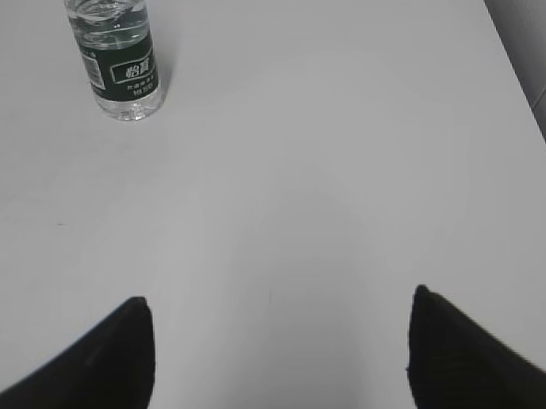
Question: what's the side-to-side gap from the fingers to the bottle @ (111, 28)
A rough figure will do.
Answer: left 12 cm

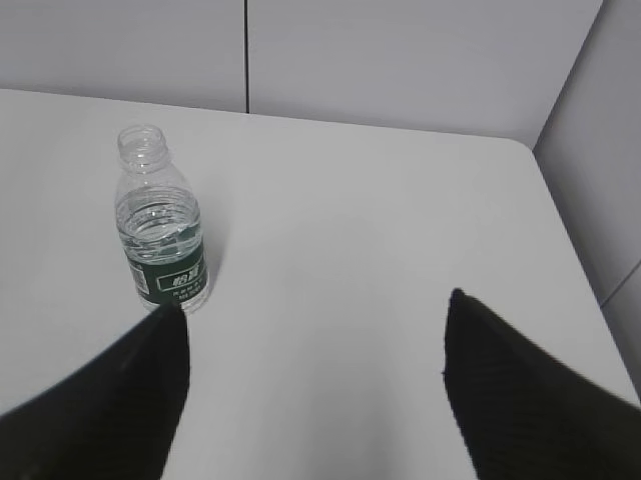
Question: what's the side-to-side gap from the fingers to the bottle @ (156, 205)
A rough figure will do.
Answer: left 11 cm

